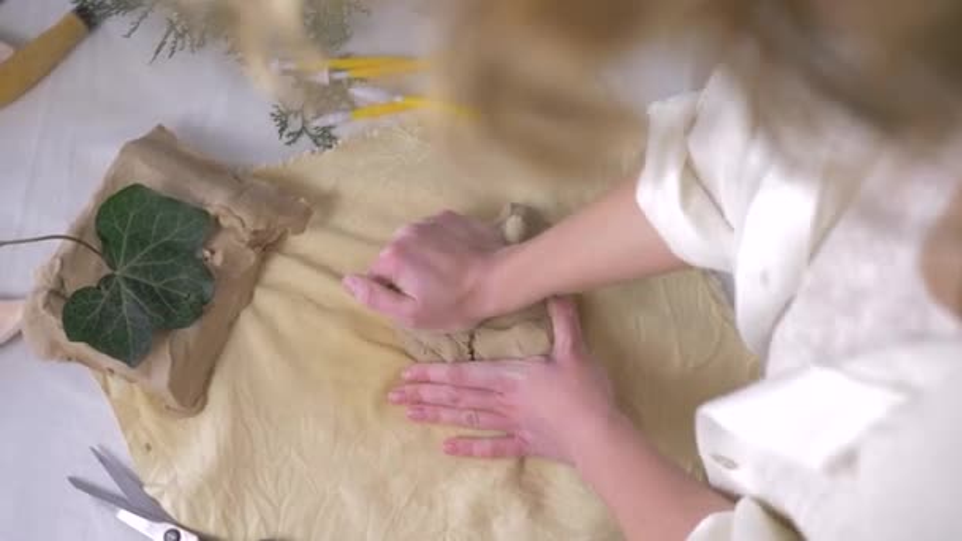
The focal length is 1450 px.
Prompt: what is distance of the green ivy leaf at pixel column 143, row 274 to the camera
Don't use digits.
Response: one hundred ten centimetres

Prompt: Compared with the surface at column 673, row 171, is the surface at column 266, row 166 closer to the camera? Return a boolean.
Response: false

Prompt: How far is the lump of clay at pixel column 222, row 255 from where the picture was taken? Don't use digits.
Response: one hundred thirteen centimetres

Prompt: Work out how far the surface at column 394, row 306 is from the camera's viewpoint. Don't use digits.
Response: one hundred ten centimetres

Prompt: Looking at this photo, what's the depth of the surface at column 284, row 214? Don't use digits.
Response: one hundred fifteen centimetres

